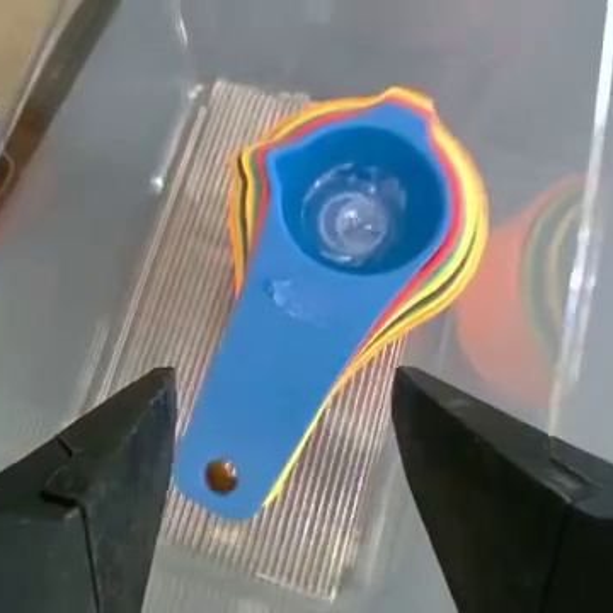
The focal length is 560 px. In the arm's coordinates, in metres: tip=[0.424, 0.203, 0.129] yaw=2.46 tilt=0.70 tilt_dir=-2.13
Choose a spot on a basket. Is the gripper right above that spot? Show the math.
Basket: pixel (172, 324)
Going straight down, the gripper lands at: (302, 425)
Offset right in the image ~ -0.054 m
Offset up in the image ~ 0.052 m
Image right, in the arm's axes = (cos(yaw), sin(yaw)) = (cos(2.46), sin(2.46)) = (-0.777, 0.630)
Image up, in the arm's axes = (-sin(yaw), cos(yaw)) = (-0.630, -0.777)
Move = offset right * image right + offset up * image up = -0.054 * (-0.777, 0.630) + 0.052 * (-0.630, -0.777) = (0.009, -0.074) m
New position = tip + move = (0.424, 0.203) + (0.009, -0.074) = (0.433, 0.129) m
Length of the move = sqrt(0.009**2 + (-0.074)**2) = 0.075 m
Lined up (within 0.02 m)? 0.075 >= 0.02, so no
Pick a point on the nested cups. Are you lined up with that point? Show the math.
Nested cups: pixel (351, 222)
Going straight down, the gripper lands at: (302, 425)
Offset right in the image ~ 0.016 m
Offset up in the image ~ 0.055 m
Image right, in the arm's axes = (cos(yaw), sin(yaw)) = (cos(2.46), sin(2.46)) = (-0.777, 0.630)
Image up, in the arm's axes = (-sin(yaw), cos(yaw)) = (-0.630, -0.777)
Move = offset right * image right + offset up * image up = 0.016 * (-0.777, 0.630) + 0.055 * (-0.630, -0.777) = (-0.047, -0.033) m
New position = tip + move = (0.424, 0.203) + (-0.047, -0.033) = (0.377, 0.170) m
Length of the move = sqrt((-0.047)**2 + (-0.033)**2) = 0.057 m
Lined up (within 0.02 m)? 0.057 >= 0.02, so no
